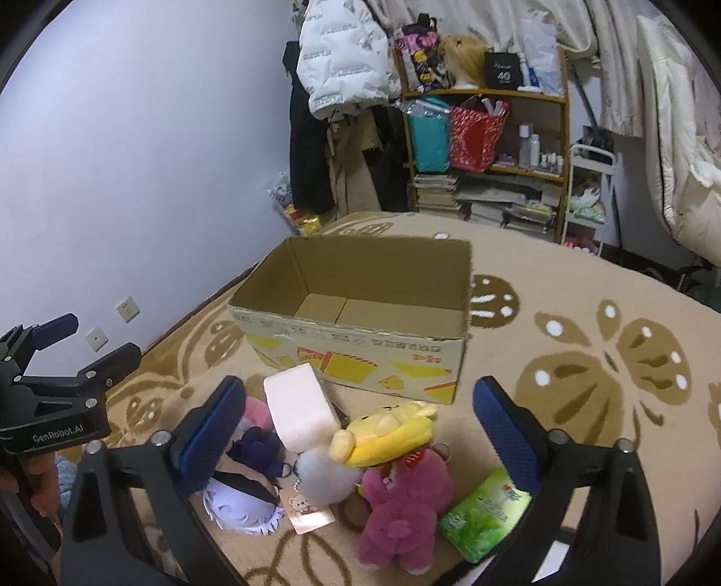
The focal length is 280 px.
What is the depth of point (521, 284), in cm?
38.8
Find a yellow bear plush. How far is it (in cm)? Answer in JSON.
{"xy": [379, 438], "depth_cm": 18.8}
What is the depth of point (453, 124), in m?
0.881
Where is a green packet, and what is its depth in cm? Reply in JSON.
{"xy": [476, 524], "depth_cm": 15.1}
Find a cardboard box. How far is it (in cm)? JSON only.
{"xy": [376, 312], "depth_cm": 39.2}
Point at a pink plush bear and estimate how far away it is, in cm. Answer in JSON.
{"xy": [406, 499], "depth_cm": 17.2}
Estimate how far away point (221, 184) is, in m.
1.070
